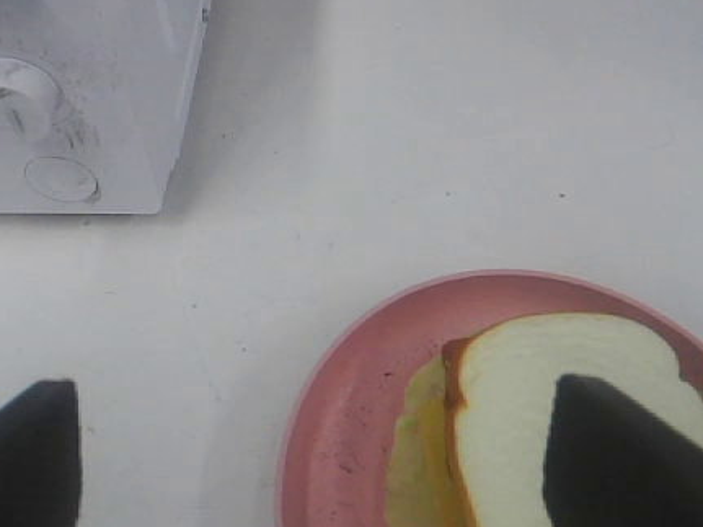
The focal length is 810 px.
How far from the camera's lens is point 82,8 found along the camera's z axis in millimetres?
321

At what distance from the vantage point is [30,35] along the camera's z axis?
0.331m

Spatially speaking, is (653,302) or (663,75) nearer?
(653,302)

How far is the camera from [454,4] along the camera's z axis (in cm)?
55.1

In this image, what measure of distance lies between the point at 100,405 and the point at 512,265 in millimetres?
217

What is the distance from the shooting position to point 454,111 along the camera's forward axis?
0.493 metres

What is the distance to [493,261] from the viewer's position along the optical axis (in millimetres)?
428

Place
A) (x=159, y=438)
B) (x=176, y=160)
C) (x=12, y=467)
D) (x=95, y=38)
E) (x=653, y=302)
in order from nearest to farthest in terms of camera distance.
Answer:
(x=12, y=467), (x=95, y=38), (x=159, y=438), (x=653, y=302), (x=176, y=160)

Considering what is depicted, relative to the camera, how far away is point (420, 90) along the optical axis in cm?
50.3

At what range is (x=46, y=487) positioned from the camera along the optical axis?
0.343ft

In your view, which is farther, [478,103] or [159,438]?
[478,103]

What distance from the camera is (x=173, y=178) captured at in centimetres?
46.6

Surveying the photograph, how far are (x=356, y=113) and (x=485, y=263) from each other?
0.429ft

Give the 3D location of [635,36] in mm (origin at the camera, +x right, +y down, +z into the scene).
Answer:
(182, -146, 530)

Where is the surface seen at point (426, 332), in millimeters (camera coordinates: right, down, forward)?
(36, 33, 395)

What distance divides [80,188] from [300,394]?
0.534 ft

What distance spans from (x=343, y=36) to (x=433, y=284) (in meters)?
0.223

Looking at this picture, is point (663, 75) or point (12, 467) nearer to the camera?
point (12, 467)

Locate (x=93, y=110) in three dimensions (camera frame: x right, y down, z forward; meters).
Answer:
(-0.118, -0.070, 0.366)

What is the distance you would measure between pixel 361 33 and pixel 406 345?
0.239m

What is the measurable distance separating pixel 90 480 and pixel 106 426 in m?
0.025

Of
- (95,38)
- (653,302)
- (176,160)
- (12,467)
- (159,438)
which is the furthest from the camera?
(176,160)

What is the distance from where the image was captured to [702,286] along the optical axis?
0.419m
